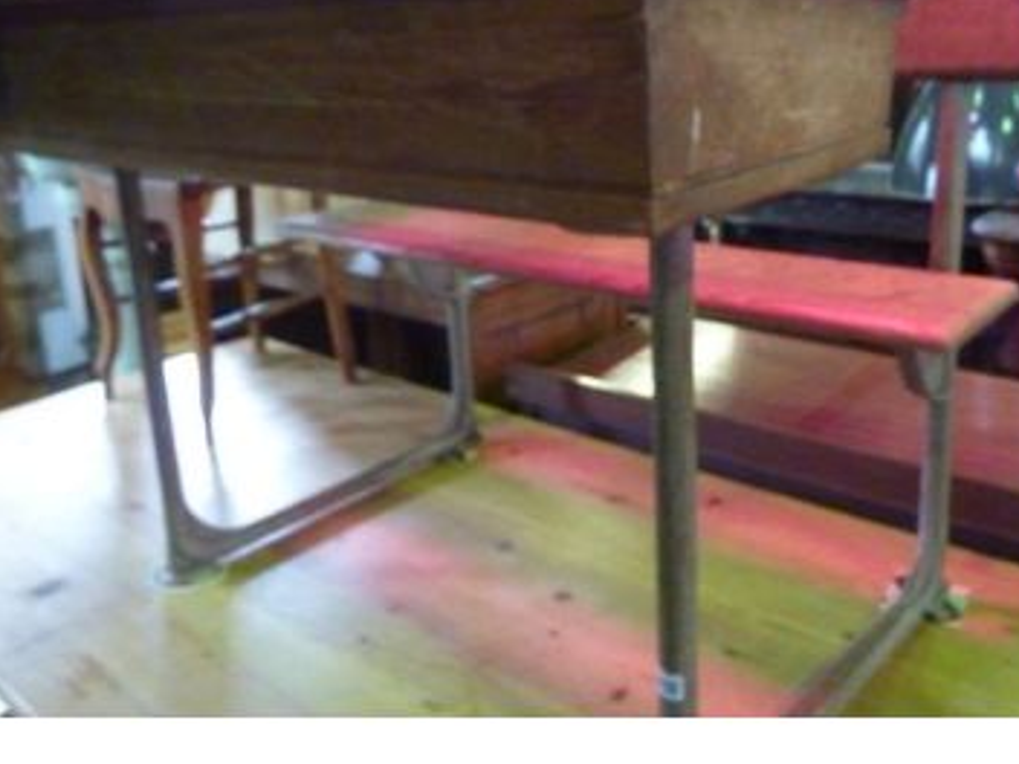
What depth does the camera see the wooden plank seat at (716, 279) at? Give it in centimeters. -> Around 191.5 cm.
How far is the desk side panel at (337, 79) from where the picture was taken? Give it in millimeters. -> About 1339 mm.
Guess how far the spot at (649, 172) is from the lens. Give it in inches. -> Looks like 46.2 in.
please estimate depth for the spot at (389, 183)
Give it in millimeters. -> Around 1344 mm.
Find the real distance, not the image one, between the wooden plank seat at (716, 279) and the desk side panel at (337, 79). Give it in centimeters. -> roughly 76.4 cm
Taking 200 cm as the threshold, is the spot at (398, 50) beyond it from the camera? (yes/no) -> no
